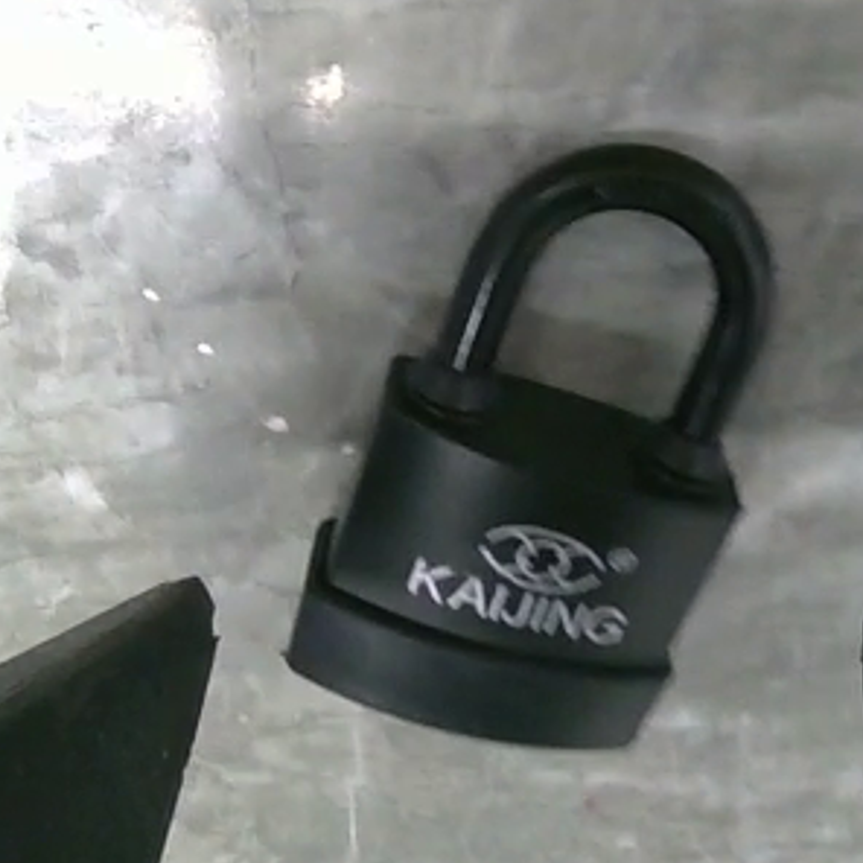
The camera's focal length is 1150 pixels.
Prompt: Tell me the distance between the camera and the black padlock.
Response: 0.152 m

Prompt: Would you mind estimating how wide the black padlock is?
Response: 0.052 m

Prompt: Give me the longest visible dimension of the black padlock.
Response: 0.087 m

